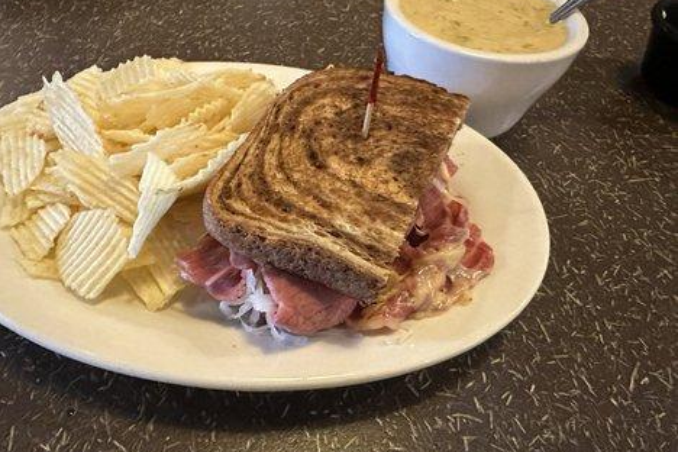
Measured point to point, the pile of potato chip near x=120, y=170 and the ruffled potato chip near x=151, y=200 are 40 mm apart.
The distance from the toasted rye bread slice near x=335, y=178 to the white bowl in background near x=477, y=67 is 126 mm.
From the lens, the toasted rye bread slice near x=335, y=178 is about 541 mm away.
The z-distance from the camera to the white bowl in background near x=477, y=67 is 619 mm.
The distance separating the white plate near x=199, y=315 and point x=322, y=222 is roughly 70 mm.
